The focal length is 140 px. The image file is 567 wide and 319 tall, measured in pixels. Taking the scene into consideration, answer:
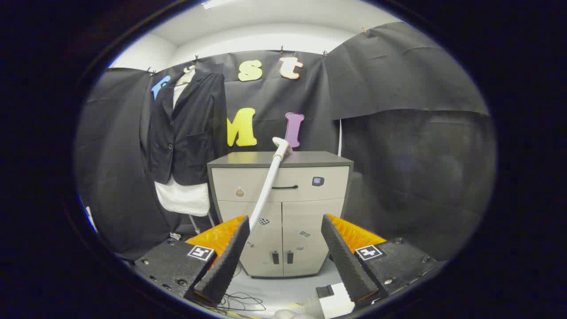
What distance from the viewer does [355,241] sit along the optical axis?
0.084 metres

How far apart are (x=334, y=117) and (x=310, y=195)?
763 millimetres

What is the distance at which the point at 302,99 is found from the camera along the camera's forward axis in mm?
1010

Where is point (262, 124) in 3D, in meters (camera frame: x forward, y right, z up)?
(1.035, -0.193, 0.322)

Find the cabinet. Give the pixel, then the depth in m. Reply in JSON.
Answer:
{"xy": [284, 212], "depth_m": 0.509}

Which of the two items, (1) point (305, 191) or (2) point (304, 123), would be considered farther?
(2) point (304, 123)

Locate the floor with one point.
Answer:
[284,288]

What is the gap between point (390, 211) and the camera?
614mm

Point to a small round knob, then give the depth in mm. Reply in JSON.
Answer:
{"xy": [239, 192], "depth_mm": 468}

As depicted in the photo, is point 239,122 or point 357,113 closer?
point 357,113

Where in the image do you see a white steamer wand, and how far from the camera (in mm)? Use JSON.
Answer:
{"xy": [267, 186], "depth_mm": 407}

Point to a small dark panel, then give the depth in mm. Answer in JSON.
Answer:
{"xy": [318, 180], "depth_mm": 496}

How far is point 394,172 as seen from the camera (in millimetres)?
600

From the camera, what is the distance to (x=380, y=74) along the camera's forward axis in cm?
47.0

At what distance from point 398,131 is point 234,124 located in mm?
1099

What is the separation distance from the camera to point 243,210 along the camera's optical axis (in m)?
0.479

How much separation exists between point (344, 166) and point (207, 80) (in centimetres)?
78.7

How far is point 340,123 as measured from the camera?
1.051m

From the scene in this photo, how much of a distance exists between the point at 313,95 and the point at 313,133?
0.374 meters

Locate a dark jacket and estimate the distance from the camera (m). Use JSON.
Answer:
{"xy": [186, 133], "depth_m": 0.503}

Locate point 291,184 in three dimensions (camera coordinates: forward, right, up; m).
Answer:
(0.492, 0.014, -0.092)

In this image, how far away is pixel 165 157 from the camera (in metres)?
0.475

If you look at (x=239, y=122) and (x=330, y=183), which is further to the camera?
(x=239, y=122)
